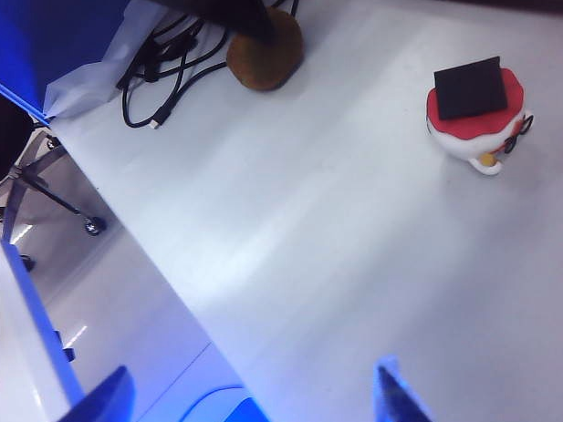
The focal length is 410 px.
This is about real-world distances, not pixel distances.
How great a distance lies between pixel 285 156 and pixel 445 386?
20.2 cm

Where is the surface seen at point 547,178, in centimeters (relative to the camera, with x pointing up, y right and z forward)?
(2.0, 15.9, 24.6)

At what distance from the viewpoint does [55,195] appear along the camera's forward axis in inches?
62.56

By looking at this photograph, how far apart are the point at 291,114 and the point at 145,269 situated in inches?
45.51

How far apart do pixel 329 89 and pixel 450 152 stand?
134 mm

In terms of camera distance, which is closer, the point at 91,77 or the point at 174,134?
the point at 174,134

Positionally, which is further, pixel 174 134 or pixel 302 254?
pixel 174 134

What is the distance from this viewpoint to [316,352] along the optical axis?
0.262 metres

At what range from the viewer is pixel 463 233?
9.97 inches

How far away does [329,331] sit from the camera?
0.264 meters

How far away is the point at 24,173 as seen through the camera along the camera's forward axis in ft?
5.066

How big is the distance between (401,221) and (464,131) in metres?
0.070

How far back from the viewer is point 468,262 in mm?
245

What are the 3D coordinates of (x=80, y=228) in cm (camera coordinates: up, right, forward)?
(-6.6, -77.0, 162.0)

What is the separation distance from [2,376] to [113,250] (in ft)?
3.864

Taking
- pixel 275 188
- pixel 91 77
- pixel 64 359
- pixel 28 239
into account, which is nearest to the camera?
pixel 275 188

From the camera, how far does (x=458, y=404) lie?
8.58 inches

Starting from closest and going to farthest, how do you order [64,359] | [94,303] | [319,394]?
1. [319,394]
2. [64,359]
3. [94,303]

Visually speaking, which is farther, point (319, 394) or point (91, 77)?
point (91, 77)

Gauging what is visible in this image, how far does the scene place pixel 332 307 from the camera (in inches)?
10.60

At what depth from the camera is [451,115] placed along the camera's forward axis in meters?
0.231

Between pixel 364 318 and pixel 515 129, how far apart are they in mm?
140

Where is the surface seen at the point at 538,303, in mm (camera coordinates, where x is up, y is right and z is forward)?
(-49, 138, 221)
